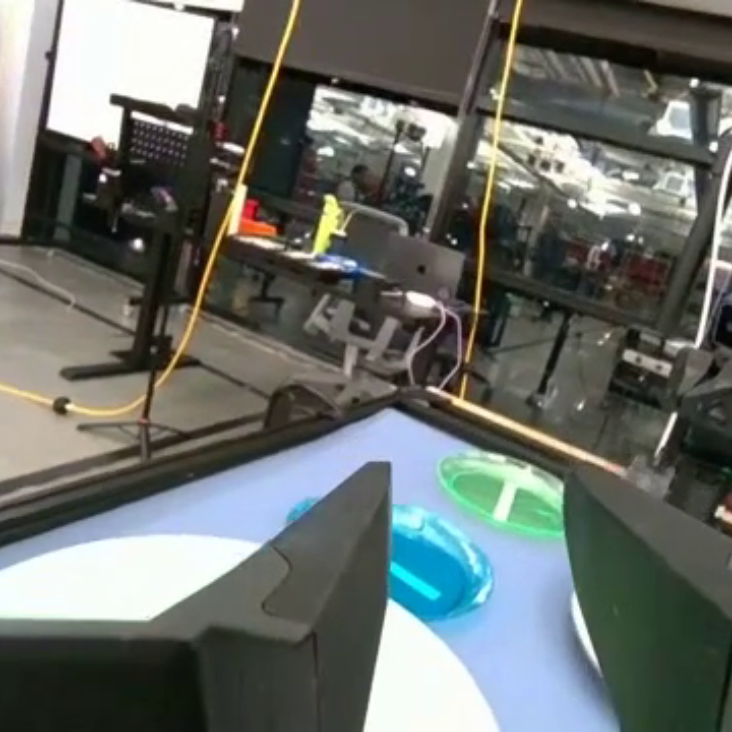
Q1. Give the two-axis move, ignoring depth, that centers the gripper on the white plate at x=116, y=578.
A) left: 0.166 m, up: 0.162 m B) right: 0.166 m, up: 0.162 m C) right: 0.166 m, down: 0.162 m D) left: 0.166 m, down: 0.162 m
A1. D)

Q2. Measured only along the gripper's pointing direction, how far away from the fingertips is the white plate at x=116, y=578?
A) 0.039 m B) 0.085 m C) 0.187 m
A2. C)

